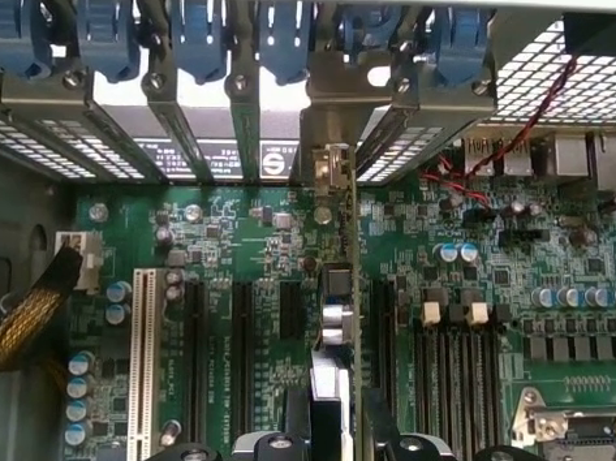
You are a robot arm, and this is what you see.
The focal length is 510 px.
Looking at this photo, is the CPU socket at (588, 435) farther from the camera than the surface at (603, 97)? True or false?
True.
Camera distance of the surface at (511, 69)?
15.5 centimetres.
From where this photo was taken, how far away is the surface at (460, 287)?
23.7 centimetres.
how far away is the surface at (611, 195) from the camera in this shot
23.4 centimetres.
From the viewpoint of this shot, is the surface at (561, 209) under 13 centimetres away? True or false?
False.
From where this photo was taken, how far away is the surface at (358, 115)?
13.6 centimetres.
